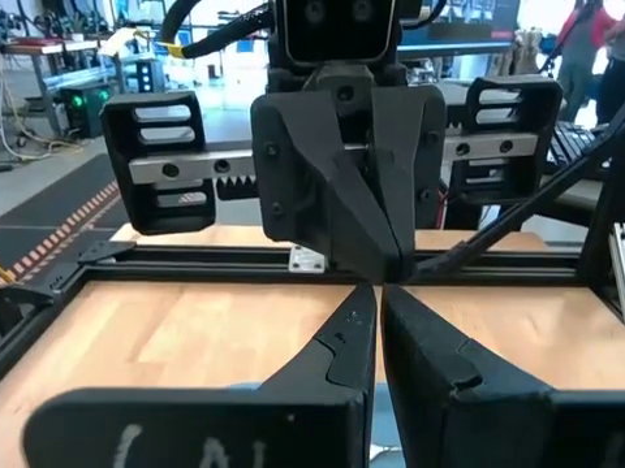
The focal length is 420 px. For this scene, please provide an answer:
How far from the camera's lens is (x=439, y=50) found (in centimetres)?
101.1

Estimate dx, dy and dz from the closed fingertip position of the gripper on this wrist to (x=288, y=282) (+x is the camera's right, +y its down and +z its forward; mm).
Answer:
(-50, 49, 491)

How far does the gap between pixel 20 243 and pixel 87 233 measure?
32.0 centimetres

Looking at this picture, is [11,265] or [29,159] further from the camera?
[29,159]

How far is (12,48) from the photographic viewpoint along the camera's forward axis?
3.661 m

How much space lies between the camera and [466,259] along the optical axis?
0.583 meters

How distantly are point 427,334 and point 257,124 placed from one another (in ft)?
0.411

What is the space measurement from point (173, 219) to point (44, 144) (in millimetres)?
4527

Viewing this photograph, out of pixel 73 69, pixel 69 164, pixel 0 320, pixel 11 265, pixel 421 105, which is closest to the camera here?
pixel 421 105

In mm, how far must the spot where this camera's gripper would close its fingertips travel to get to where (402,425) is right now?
31

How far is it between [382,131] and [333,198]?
0.040 metres

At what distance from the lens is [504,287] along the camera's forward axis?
1.956ft

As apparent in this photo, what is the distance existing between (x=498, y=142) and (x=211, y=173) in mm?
137

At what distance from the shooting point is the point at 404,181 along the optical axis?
0.156 metres

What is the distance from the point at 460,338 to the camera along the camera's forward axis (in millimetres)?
73

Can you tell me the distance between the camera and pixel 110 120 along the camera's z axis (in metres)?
0.175

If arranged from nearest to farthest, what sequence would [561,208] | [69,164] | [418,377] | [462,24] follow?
1. [418,377]
2. [561,208]
3. [462,24]
4. [69,164]

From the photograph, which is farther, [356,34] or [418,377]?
[356,34]

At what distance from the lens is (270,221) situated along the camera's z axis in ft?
0.618

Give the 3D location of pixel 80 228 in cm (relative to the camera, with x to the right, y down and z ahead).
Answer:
(-134.1, -3.3, 251.5)

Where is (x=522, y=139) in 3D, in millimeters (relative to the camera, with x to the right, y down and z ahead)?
(100, -45, 195)

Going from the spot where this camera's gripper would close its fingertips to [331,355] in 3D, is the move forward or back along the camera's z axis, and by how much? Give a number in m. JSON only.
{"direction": "back", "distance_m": 0.040}

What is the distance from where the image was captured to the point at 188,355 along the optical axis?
47.3cm

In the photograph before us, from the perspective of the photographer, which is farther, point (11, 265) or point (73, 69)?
point (73, 69)

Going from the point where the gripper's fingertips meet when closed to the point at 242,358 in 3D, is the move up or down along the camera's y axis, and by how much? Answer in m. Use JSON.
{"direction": "down", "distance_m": 0.117}

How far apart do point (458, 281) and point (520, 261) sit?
115mm

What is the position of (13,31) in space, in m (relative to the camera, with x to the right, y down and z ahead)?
(-2.719, -1.847, 4.009)
